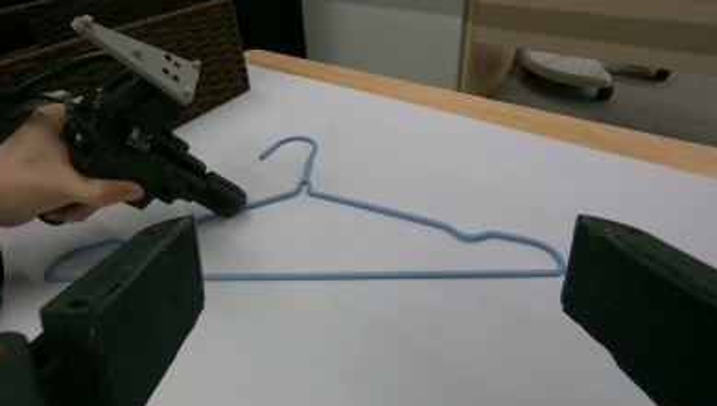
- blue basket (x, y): no blue basket visible
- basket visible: yes
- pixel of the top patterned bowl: not visible
